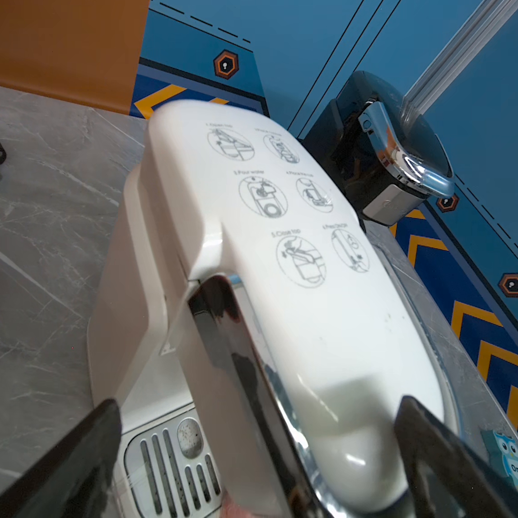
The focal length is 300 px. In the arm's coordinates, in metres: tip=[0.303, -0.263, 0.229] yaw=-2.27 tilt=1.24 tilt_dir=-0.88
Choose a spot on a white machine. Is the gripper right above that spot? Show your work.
White machine: pixel (253, 221)
Where the gripper would land: (260, 413)
Offset right in the picture ≈ -0.011 m
Offset up in the picture ≈ 0.064 m
Picture right, in the arm's axes = (cos(yaw), sin(yaw)) = (cos(-2.27), sin(-2.27)) = (-0.644, -0.765)
Picture up, in the arm's axes = (-sin(yaw), cos(yaw)) = (0.765, -0.644)
Move = offset right * picture right + offset up * picture up = -0.011 * (-0.644, -0.765) + 0.064 * (0.765, -0.644) = (0.056, -0.033) m
Goal = tip + move = (0.303, -0.263) + (0.056, -0.033) = (0.359, -0.296) m
Distance to move = sqrt(0.056^2 + (-0.033)^2) = 0.065 m
Lined up (within 0.02 m)? 0.065 >= 0.02, so no
